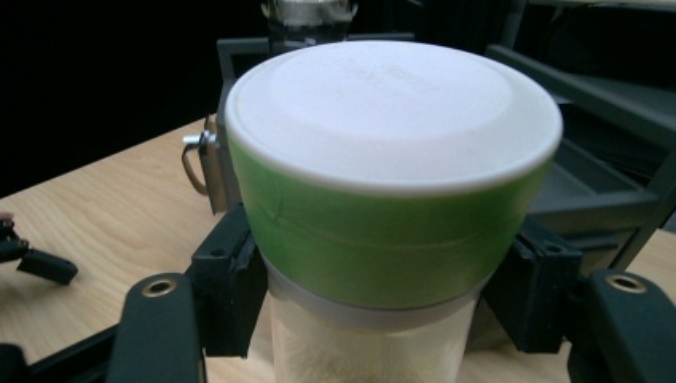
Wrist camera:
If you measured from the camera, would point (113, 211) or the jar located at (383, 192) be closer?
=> The nearer one is the jar located at (383, 192).
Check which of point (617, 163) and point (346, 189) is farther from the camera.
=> That would be point (617, 163).
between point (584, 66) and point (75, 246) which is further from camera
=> I'd go with point (584, 66).
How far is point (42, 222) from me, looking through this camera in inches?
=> Depth: 12.5 inches.
